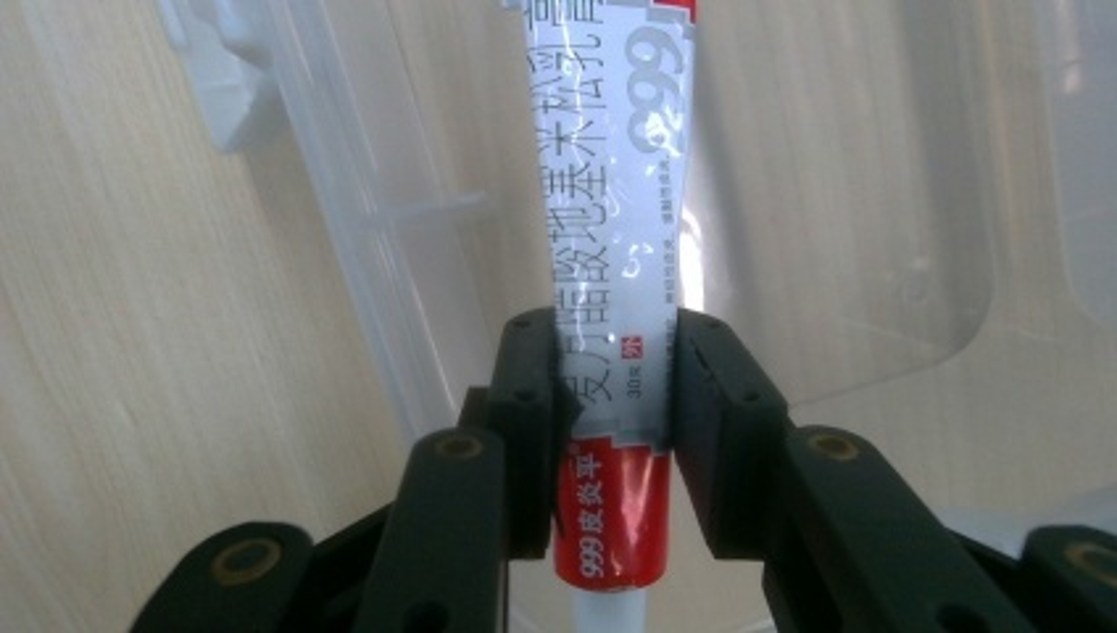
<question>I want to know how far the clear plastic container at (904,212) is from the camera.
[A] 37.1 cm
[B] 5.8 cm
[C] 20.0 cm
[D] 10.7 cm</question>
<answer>C</answer>
